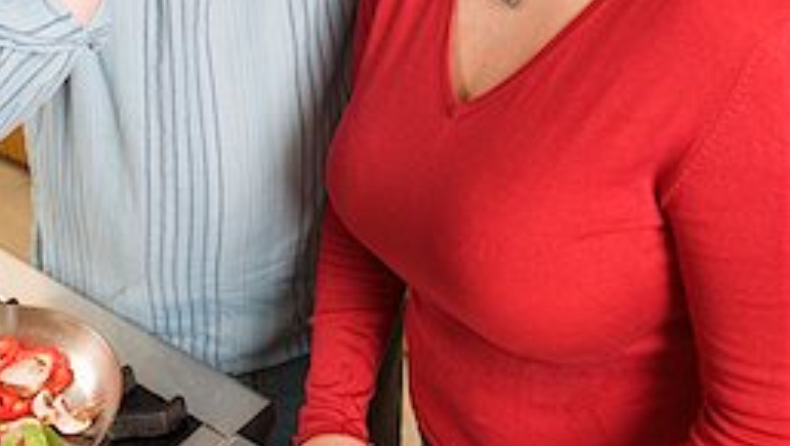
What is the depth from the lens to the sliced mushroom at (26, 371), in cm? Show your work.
Edges: (0, 375), (51, 375)
Real span across the line of sight ≈ 4.5 cm
Span in the image = 51 - 0 = 51 px
Focal length ≈ 1240 px
Depth = focal length · real span / span in the image = 1240 · 4.5 / 51 = 109.4 cm
